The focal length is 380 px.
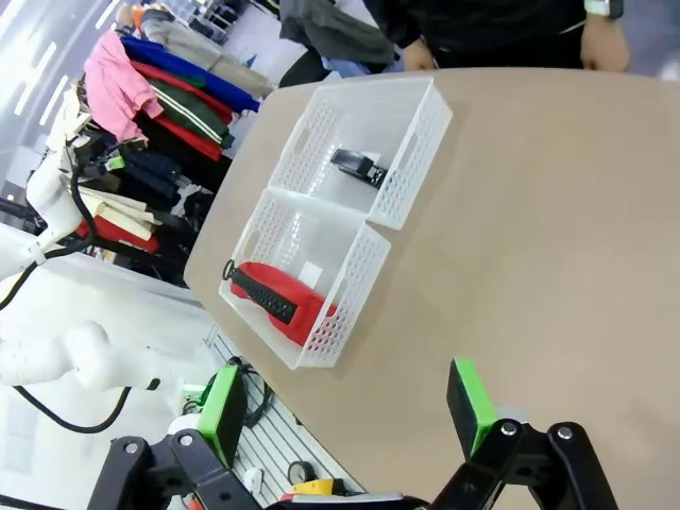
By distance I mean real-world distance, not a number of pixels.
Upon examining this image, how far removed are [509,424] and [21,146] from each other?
4.682m

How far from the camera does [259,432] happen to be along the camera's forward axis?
0.806 meters

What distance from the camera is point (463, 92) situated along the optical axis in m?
0.521

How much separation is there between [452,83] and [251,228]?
0.428 m

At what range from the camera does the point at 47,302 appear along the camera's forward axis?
1.422 metres

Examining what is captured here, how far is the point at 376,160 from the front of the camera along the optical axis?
60.7 centimetres

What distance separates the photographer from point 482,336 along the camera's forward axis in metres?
0.394

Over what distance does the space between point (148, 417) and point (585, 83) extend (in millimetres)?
1891

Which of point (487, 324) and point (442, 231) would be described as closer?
point (487, 324)

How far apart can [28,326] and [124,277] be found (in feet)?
2.506

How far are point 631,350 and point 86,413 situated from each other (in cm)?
160.8

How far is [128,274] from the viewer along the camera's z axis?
7.027ft

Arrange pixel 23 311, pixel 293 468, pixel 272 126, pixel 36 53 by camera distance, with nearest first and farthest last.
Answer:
pixel 293 468
pixel 272 126
pixel 23 311
pixel 36 53

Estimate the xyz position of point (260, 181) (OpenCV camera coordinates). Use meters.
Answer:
(-0.188, -0.189, 0.884)

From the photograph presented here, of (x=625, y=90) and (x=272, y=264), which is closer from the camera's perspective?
(x=625, y=90)

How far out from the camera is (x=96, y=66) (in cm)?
144.7

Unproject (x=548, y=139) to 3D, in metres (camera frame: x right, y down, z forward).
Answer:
(0.249, -0.146, 0.402)

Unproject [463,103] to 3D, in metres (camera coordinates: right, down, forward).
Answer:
(0.179, -0.230, 0.514)

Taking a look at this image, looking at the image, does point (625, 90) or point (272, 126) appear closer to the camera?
point (625, 90)

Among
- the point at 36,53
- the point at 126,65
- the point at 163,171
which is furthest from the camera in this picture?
the point at 36,53

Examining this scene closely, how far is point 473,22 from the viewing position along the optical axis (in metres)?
0.544

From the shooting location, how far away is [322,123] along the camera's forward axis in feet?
2.306

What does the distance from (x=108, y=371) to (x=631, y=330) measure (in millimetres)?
957
